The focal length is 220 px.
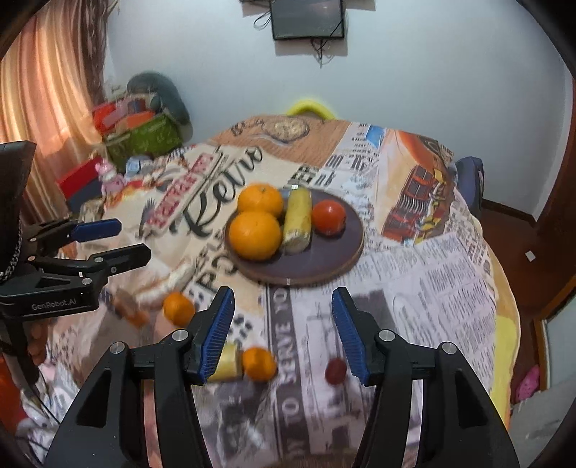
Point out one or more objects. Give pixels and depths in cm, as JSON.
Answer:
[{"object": "tiny red fruit", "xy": [336, 371], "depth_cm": 17.9}, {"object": "tomato", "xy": [328, 217], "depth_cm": 28.4}, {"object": "plate", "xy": [335, 259], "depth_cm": 26.8}]

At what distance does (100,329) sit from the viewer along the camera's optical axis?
19.0 cm

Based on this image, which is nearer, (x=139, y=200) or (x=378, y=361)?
(x=378, y=361)

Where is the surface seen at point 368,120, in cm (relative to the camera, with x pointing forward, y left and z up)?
(112.5, -52.1, 70.7)

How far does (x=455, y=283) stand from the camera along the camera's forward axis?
0.228m

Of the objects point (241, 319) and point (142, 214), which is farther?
point (142, 214)

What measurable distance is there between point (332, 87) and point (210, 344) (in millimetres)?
1368

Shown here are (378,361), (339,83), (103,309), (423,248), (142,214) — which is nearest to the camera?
(378,361)

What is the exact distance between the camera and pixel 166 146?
1368mm

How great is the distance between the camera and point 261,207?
0.966ft

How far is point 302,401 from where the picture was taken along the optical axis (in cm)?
16.4

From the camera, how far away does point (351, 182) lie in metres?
0.400

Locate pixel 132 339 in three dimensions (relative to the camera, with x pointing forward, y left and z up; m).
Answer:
(0.198, 0.173, -0.118)

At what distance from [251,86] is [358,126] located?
954mm

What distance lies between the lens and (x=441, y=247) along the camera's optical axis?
0.270 meters

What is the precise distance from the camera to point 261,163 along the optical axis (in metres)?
0.463

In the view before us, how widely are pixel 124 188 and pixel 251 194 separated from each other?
1.078 feet

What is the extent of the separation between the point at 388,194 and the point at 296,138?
29.3cm
